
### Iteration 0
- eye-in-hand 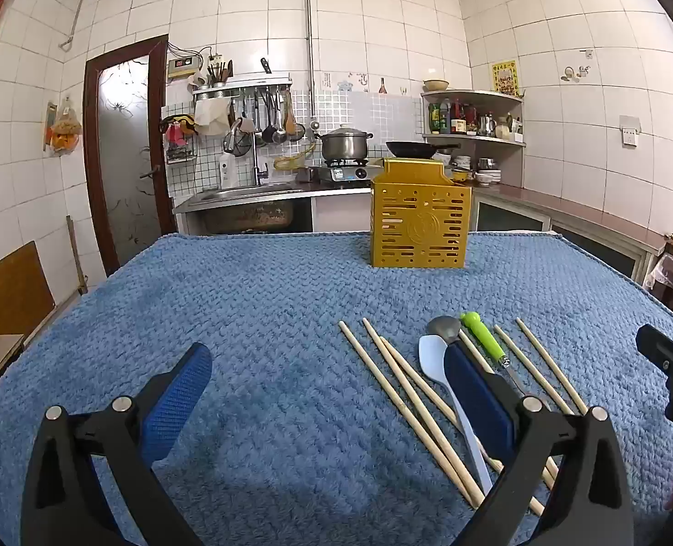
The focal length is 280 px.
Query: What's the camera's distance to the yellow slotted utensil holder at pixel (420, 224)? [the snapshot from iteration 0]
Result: 16.0in
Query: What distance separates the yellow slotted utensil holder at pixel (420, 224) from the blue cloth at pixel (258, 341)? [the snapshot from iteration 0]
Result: 11.1in

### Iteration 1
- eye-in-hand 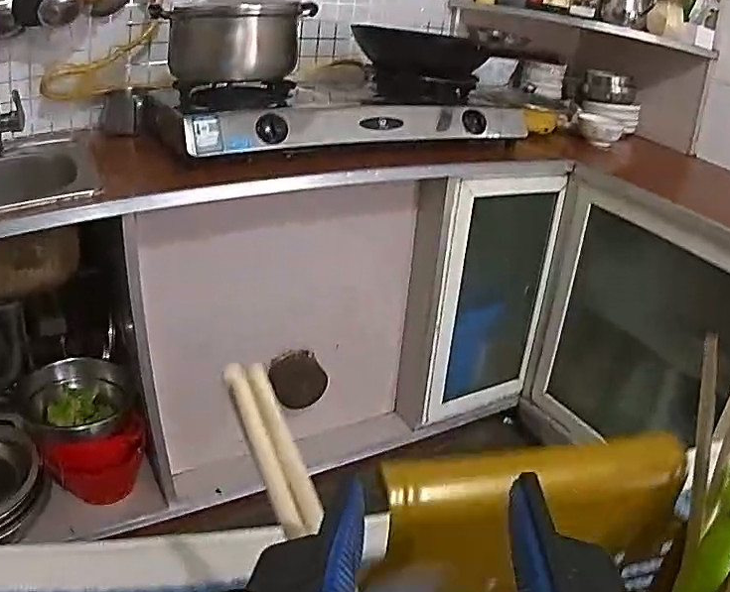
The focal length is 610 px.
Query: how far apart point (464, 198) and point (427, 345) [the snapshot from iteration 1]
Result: 13.2in
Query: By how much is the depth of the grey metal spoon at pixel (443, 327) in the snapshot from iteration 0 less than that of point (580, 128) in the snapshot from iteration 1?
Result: 48.2in
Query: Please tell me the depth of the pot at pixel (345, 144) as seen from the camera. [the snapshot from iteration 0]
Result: 52.3in
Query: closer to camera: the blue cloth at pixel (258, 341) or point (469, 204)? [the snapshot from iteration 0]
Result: the blue cloth at pixel (258, 341)
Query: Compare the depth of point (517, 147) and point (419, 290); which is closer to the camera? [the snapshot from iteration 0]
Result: point (419, 290)
